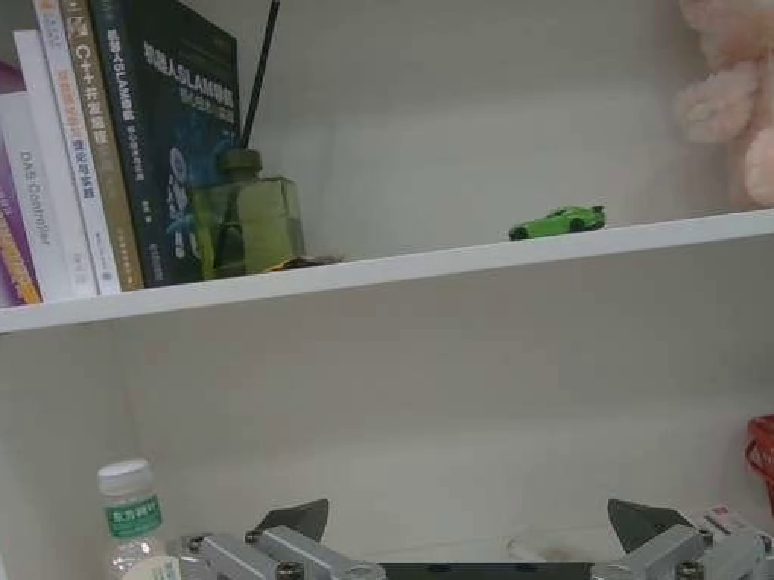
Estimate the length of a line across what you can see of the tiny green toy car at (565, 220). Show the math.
Actual size ≈ 7.4 cm
Edge pixels: (514, 227), (603, 215)
Size in the image = √((603 − 514)² + (227 − 215)²) = 90 px
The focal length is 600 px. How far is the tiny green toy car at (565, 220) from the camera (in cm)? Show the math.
Depth = focal length × actual size / size in the image = 600 × 7.4 / 90 = 49.3 cm
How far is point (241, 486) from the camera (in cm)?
72.2
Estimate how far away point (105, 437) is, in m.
0.65
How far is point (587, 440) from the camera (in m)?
0.72
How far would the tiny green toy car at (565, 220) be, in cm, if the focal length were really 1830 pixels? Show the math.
Depth = focal length × actual size / size in the image = 1830 × 7.4 / 90 = 150.5 cm
